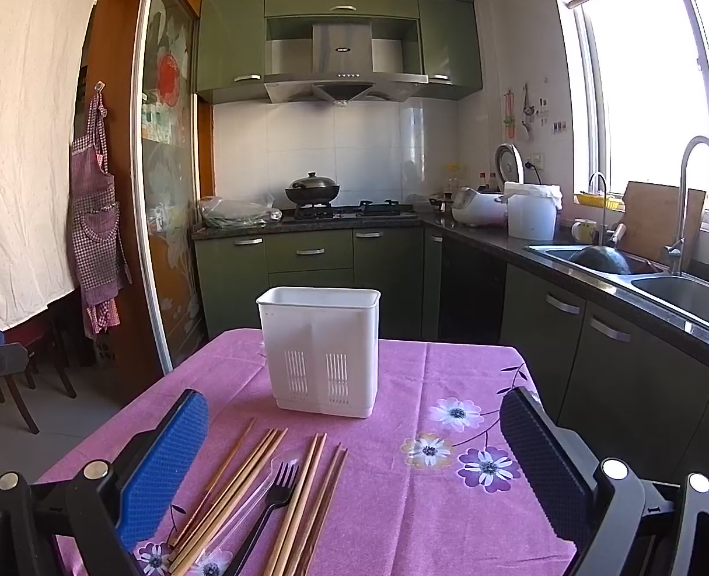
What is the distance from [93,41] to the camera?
3.183 feet

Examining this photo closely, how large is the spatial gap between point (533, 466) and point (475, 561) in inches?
9.43

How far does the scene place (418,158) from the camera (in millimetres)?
2378

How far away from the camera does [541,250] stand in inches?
41.64

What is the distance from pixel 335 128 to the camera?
7.389 feet

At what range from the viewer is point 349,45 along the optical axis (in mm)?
1822

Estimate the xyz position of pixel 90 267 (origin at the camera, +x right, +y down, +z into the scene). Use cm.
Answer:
(-104.6, -8.7, 114.4)

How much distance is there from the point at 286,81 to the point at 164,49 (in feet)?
2.282

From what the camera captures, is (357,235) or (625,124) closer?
(625,124)

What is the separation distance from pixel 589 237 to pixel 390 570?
138.0 cm

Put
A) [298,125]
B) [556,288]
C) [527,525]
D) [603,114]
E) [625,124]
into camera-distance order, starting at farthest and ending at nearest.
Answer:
1. [298,125]
2. [603,114]
3. [625,124]
4. [556,288]
5. [527,525]

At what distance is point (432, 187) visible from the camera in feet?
7.975

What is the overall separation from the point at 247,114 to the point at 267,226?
917 millimetres

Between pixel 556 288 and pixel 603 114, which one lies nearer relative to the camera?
pixel 556 288

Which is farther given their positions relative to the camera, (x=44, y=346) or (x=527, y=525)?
(x=44, y=346)

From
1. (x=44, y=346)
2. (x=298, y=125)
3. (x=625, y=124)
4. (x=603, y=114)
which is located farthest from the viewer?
(x=298, y=125)

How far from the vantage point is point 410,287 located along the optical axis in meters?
2.044

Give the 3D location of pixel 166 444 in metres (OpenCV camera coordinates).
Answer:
(-0.052, 0.043, 0.083)

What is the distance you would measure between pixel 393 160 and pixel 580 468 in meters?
2.482

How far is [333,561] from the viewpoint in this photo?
24.0 cm

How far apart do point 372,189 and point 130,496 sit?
2.440 meters

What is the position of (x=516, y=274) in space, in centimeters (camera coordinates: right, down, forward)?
(50.5, -4.4, 104.6)

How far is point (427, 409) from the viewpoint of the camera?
454 millimetres
